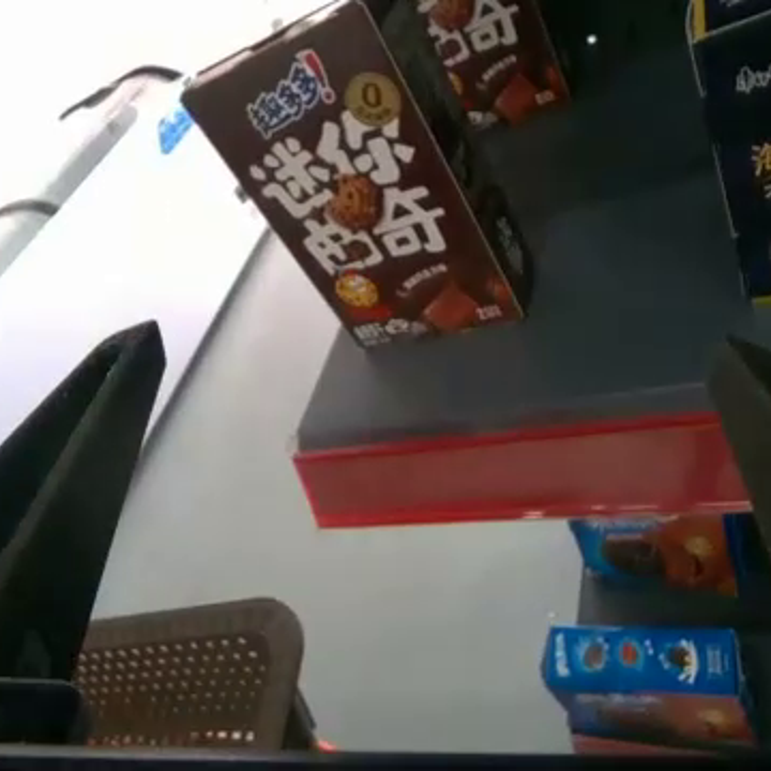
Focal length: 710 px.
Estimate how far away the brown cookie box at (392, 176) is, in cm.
30.2
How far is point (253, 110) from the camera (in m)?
0.267
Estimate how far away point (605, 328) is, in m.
0.287
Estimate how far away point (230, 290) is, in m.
2.423
